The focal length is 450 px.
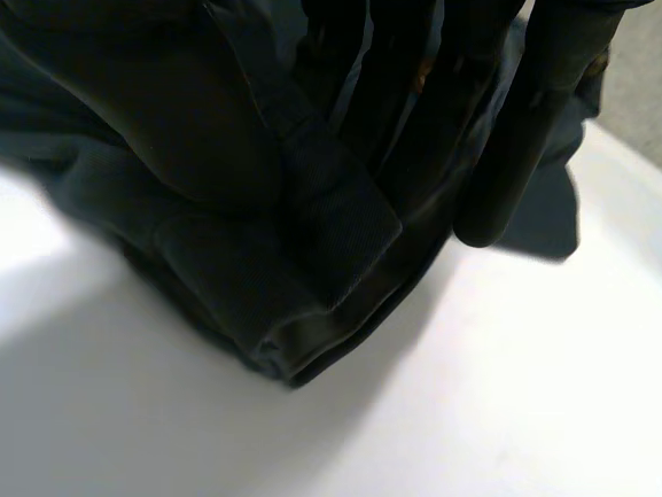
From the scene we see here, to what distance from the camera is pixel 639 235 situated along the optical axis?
335 millimetres

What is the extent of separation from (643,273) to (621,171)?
0.790 feet

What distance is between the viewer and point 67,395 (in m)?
0.10

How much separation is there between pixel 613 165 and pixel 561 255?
30.3 centimetres

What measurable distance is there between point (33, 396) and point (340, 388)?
0.07 m

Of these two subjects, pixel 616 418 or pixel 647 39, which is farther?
pixel 647 39

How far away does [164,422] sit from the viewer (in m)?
0.11

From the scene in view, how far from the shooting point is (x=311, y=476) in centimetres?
10.8

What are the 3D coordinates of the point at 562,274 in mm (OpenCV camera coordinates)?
(121, 14, 234)

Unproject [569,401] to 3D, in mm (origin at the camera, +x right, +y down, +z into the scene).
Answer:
(88, 56, 165)

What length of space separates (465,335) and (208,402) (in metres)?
0.10

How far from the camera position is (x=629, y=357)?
205 millimetres

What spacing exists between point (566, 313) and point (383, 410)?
0.405 feet

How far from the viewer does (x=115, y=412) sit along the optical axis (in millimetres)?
104

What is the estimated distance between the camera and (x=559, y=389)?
16.7cm

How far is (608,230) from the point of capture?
31.3 centimetres

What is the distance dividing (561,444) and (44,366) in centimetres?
15.3

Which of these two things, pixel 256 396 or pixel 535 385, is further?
pixel 535 385

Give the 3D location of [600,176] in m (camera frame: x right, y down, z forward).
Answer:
(0.252, -0.068, 0.413)

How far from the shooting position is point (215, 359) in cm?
11.9

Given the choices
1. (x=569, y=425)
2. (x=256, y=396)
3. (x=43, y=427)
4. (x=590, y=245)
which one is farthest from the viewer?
(x=590, y=245)

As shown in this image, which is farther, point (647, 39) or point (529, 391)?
point (647, 39)

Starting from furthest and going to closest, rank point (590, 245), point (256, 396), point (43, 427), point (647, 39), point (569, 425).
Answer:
point (647, 39) > point (590, 245) > point (569, 425) > point (256, 396) > point (43, 427)
